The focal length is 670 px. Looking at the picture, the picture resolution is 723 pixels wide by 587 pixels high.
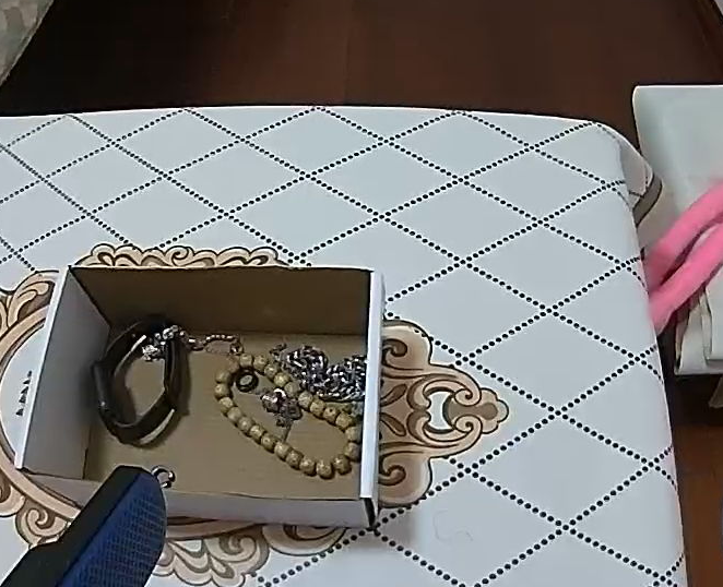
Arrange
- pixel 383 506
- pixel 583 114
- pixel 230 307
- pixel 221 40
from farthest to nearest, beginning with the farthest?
pixel 221 40, pixel 583 114, pixel 230 307, pixel 383 506

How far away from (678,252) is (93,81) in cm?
108.1

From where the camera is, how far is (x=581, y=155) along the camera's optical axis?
1.539ft

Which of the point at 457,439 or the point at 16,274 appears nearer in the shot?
the point at 457,439

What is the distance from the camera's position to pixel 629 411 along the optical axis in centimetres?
37.2

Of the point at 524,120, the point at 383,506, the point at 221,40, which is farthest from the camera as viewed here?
the point at 221,40

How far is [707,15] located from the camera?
1178 millimetres

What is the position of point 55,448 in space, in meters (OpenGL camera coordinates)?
(-0.168, -0.083, -0.332)

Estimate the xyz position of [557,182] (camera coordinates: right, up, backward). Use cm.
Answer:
(13.7, 7.9, -45.7)

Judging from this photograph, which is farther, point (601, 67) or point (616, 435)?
point (601, 67)

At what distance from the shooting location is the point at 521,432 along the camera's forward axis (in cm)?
37.1

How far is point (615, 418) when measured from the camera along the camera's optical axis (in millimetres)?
371

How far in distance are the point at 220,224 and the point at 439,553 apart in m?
0.256

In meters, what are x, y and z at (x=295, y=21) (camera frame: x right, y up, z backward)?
(-0.141, 0.537, -1.258)

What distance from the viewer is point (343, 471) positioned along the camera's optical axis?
0.359 m

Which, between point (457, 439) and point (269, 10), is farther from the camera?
point (269, 10)

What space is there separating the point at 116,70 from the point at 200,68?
0.179 metres

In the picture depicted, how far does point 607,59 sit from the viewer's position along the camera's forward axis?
1189 mm

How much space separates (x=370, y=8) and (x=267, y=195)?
3.139 feet

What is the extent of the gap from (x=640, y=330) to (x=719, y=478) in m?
0.521

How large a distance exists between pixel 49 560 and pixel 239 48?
1.262 metres

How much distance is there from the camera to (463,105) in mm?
1133

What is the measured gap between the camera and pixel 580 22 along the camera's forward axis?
1.242 metres
